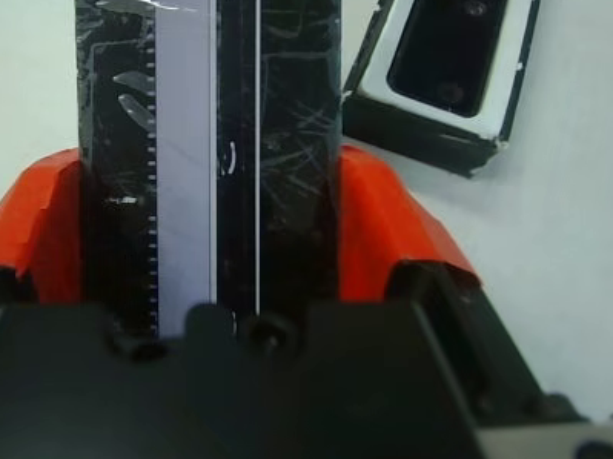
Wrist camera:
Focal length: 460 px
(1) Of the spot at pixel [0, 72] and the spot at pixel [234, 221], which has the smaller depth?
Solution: The spot at pixel [234, 221]
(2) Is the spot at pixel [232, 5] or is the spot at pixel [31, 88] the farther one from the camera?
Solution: The spot at pixel [31, 88]
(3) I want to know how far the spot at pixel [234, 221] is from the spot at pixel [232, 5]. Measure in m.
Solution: 0.049 meters
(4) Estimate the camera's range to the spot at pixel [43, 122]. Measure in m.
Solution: 0.157 meters
